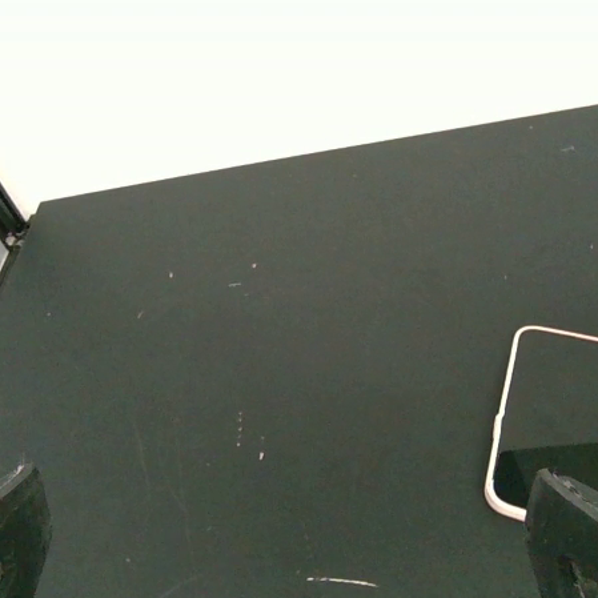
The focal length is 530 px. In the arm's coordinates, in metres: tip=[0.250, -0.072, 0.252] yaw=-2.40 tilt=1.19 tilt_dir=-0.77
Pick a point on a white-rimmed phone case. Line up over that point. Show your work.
White-rimmed phone case: at (505, 509)
Where the gripper would land: below the picture
Offset right in the picture ≈ 0.104 m
Offset up in the picture ≈ 0.094 m
Picture right, in the arm's axes = (cos(yaw), sin(yaw)) = (cos(-2.40), sin(-2.40)) = (-0.737, -0.675)
Picture up, in the arm's axes = (-sin(yaw), cos(yaw)) = (0.675, -0.737)
Move = offset right × picture right + offset up × picture up = 0.104 × (-0.737, -0.675) + 0.094 × (0.675, -0.737) = (-0.013, -0.139) m
Goal = tip + move = (0.250, -0.072) + (-0.013, -0.139) = (0.237, -0.211) m
Length of the move = √((-0.013)² + (-0.139)²) = 0.140 m
Lined up already (within 0.02 m)? 0.140 ≥ 0.02, so no
